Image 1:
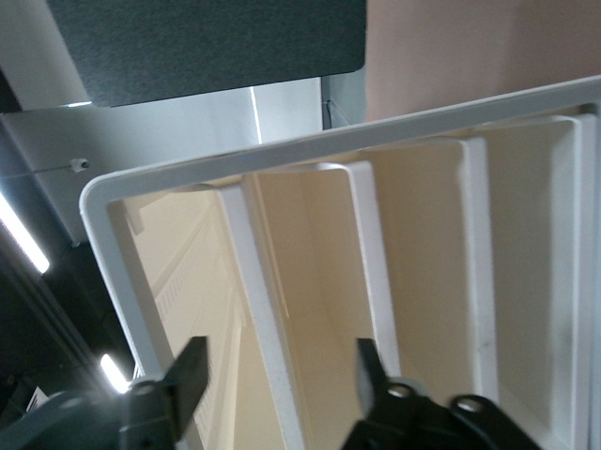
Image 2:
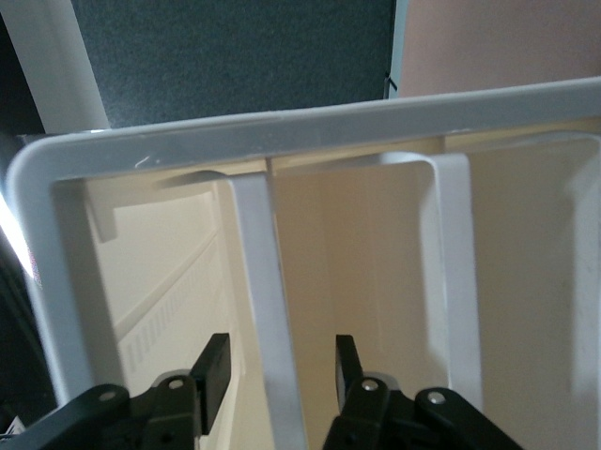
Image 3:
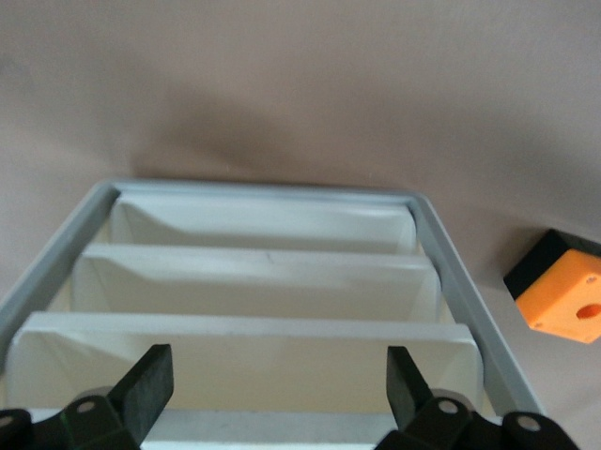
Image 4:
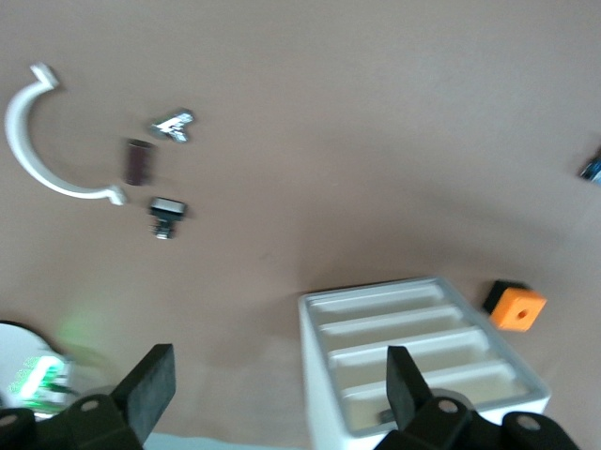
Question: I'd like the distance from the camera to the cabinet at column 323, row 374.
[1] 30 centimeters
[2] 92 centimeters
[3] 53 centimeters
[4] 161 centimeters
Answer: [3]

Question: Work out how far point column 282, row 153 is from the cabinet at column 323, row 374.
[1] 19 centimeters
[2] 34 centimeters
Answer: [2]

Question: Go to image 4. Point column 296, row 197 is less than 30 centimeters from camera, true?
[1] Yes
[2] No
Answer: [2]

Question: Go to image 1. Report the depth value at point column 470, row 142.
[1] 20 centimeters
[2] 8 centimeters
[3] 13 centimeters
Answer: [1]

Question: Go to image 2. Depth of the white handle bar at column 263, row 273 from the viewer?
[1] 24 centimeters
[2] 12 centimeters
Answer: [2]

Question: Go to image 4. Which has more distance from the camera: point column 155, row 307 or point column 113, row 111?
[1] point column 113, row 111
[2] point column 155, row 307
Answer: [2]

